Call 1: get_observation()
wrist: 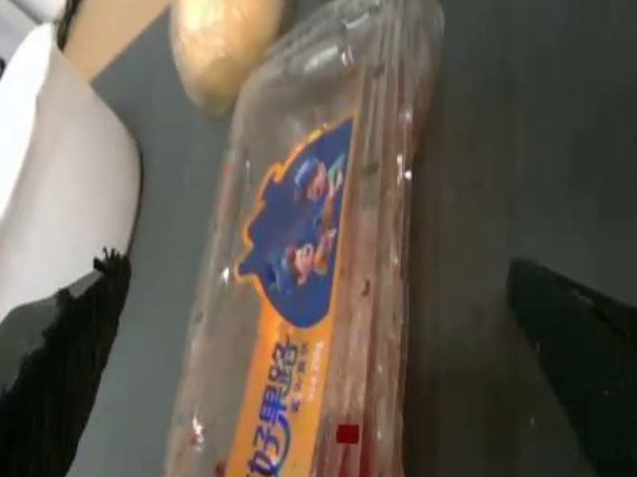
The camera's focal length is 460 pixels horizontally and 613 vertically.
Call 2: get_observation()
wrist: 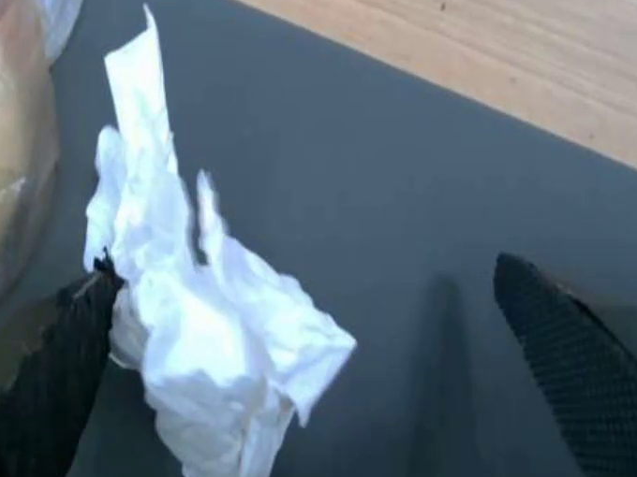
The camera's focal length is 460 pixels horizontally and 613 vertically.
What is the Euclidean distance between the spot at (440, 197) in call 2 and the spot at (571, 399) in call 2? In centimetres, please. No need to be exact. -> 7 cm
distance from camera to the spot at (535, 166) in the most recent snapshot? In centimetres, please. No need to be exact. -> 17 cm
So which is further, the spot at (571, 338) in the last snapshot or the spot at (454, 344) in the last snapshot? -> The spot at (454, 344) in the last snapshot
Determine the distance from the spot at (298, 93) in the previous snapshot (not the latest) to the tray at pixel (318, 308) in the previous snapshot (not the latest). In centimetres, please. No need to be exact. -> 9 cm
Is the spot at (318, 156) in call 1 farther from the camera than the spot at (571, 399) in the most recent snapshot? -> Yes
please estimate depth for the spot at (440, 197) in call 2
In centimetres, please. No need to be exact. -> 16 cm
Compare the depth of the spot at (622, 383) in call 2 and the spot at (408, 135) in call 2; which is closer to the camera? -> The spot at (622, 383) in call 2
